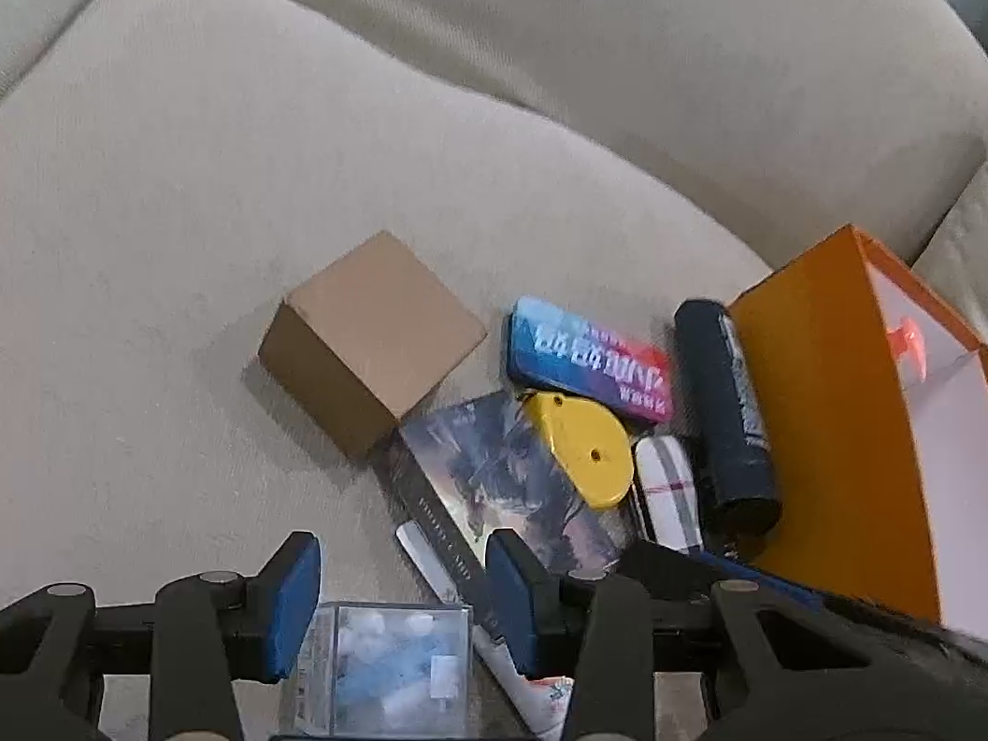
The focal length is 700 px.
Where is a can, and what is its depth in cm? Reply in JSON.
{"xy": [724, 411], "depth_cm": 31.6}
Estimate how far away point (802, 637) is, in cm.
7.8
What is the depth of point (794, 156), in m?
0.463
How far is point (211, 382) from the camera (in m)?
0.251
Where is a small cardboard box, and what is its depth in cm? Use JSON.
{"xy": [373, 340], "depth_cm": 23.4}
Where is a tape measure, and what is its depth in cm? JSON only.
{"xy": [578, 448], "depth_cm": 28.9}
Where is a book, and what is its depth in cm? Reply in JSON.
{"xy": [494, 487], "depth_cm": 25.2}
